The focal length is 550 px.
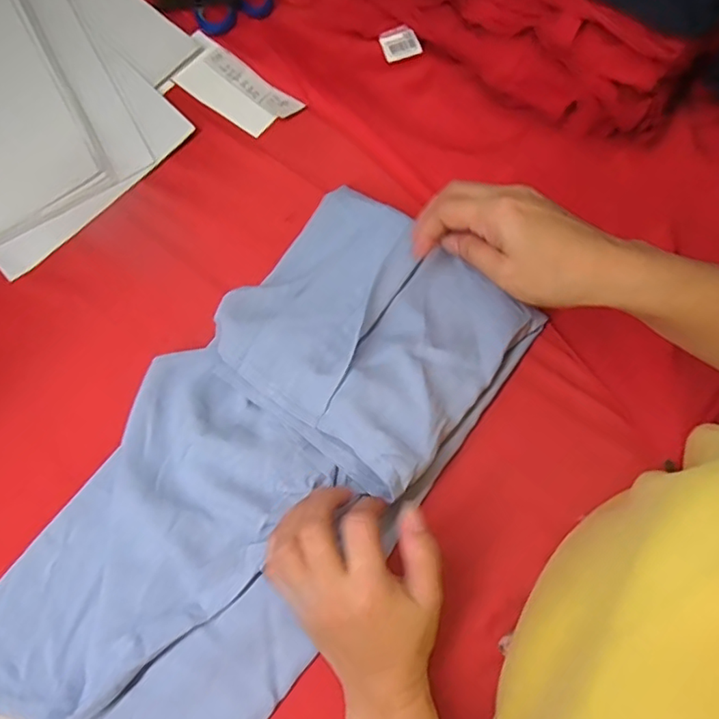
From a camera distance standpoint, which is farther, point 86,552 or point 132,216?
point 132,216

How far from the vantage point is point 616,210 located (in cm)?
47.0

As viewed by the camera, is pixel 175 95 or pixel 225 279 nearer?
pixel 225 279

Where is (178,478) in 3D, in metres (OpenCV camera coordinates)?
(-0.128, 0.084, 0.388)

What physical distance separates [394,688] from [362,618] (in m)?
0.048

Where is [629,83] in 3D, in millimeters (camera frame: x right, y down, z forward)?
(203, -207, 412)

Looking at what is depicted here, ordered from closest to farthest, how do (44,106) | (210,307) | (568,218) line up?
(568,218) < (210,307) < (44,106)

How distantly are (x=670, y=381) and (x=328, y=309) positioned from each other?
0.262 metres

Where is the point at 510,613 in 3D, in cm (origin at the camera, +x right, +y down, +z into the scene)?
(10.6, 17.8, 38.5)

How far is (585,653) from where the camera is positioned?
9.68 inches

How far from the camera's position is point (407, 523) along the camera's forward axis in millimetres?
315

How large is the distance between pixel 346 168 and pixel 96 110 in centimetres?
23.1

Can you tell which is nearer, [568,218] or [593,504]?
[568,218]

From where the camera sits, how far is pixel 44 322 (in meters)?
0.447

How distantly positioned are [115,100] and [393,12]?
0.264 m

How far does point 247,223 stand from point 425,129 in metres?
0.176

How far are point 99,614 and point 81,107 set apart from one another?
419mm

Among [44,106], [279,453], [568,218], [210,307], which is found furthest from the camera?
[44,106]

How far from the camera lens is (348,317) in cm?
41.4

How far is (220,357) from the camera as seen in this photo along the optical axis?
0.412 metres

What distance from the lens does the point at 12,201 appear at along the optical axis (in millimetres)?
472

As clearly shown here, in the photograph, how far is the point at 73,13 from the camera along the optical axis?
1.709ft

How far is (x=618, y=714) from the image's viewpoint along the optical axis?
0.682 ft
